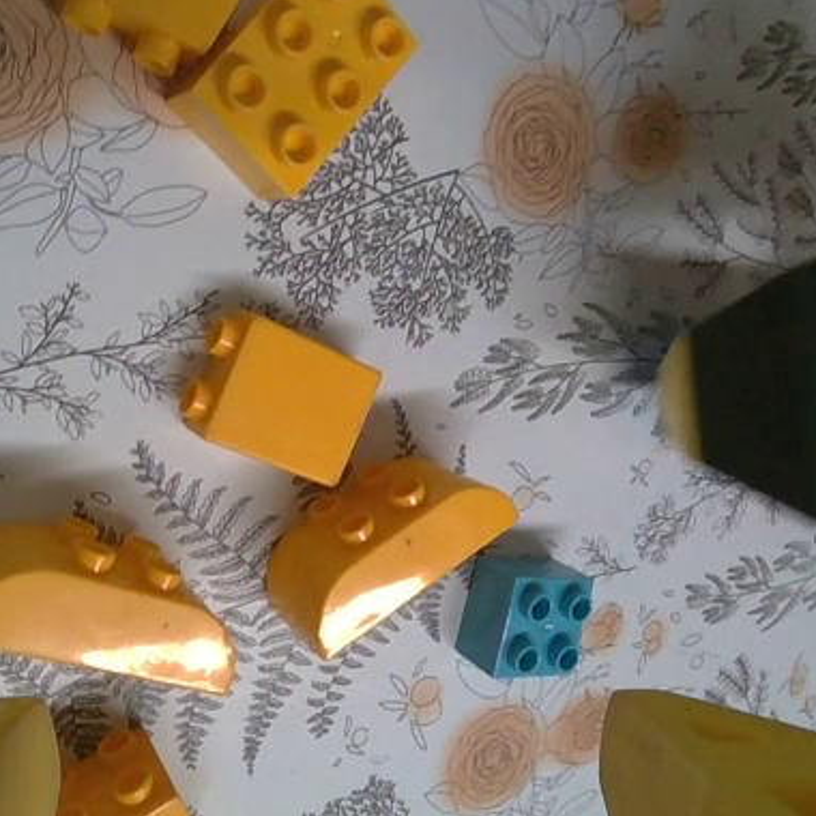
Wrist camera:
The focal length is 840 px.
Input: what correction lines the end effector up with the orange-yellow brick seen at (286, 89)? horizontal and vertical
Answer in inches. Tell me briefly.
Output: Approximately 0.3 inches to the left and 2.3 inches up.
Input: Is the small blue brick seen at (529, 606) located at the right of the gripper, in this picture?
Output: Yes
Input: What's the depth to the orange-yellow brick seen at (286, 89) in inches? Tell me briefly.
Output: Depth: 7.1 inches.
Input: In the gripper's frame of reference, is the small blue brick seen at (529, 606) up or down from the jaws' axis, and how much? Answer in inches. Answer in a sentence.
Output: The up/down move of the end effector in its own frame that lines it up with the small blue brick seen at (529, 606) is 3.1 inches down.
